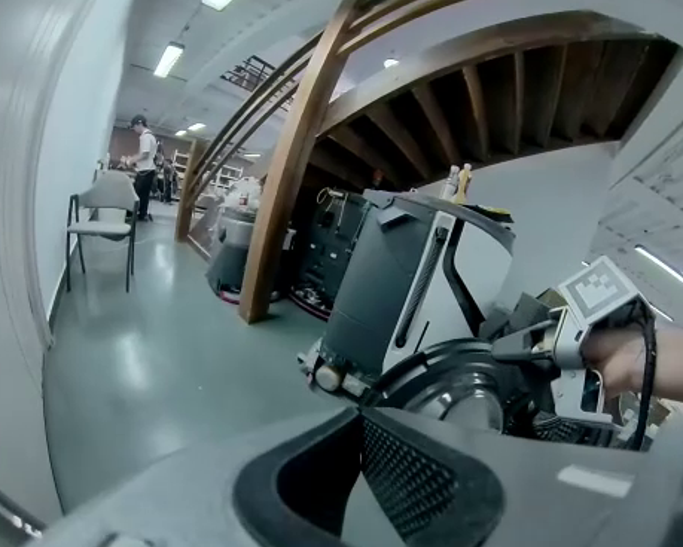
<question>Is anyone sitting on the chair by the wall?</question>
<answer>No, the chair is empty.</answer>
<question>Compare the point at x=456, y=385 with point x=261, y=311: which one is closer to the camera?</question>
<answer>The point at x=456, y=385</answer>
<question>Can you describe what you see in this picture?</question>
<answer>I see an indoor space with floor-cleaning machines stored beneath a staircase, a chair by the wall on the left, and a person standing in the background.</answer>
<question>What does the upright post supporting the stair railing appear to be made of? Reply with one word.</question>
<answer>Wood</answer>
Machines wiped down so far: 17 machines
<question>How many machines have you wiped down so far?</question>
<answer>I have wiped down 17 machines so far.</answer>
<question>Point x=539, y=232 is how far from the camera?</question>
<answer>1.56 m</answer>
